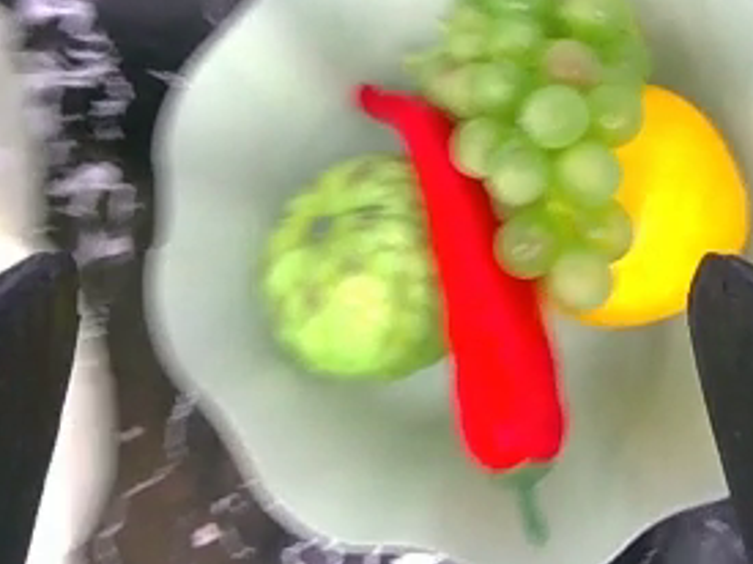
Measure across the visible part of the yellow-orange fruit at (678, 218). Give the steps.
Physical span ≈ 6.8 cm
Opposite edges: (650, 323), (705, 117)
Span in the image = √((705 − 650)² + (323 − 117)²) = 213 px
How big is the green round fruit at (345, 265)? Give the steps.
Physical span ≈ 7.1 cm
Opposite edges: (328, 168), (365, 378)
Span in the image = √((365 − 328)² + (378 − 168)²) = 213 px
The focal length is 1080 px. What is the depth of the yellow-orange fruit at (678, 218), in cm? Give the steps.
Distance = focal length × physical span ÷ span in the image = 1080 × 6.8 ÷ 213 = 34.5 cm
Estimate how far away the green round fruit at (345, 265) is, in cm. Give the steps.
Distance = focal length × physical span ÷ span in the image = 1080 × 7.1 ÷ 213 = 36.0 cm
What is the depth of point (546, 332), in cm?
31.5
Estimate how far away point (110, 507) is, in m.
0.412
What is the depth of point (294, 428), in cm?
35.6
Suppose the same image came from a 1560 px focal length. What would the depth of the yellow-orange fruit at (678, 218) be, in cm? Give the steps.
Distance = focal length × physical span ÷ span in the image = 1560 × 6.8 ÷ 213 = 49.8 cm
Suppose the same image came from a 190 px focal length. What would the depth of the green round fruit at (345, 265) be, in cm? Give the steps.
Distance = focal length × physical span ÷ span in the image = 190 × 7.1 ÷ 213 = 6.3 cm
